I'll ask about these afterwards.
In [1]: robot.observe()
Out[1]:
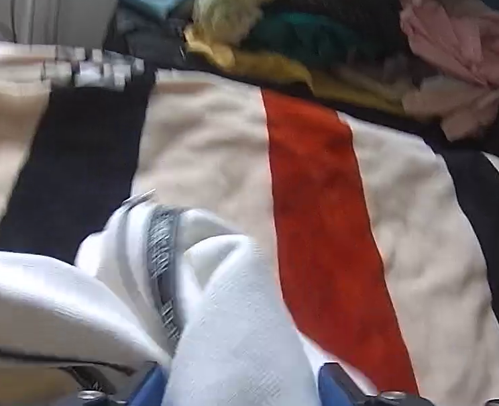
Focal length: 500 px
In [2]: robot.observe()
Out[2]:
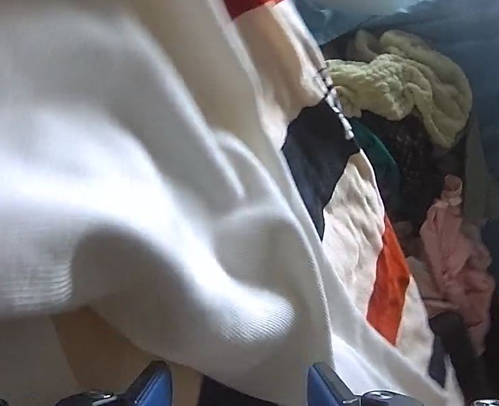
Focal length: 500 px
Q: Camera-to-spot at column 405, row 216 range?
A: 138.8cm
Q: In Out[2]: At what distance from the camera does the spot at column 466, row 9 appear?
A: 139.8cm
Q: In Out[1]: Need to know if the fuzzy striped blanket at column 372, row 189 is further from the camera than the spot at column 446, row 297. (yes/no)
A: yes
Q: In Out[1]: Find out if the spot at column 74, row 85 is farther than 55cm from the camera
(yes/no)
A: no
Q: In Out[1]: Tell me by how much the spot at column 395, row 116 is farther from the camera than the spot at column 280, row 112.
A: 60.8cm
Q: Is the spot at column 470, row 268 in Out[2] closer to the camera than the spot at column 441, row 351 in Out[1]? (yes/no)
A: no
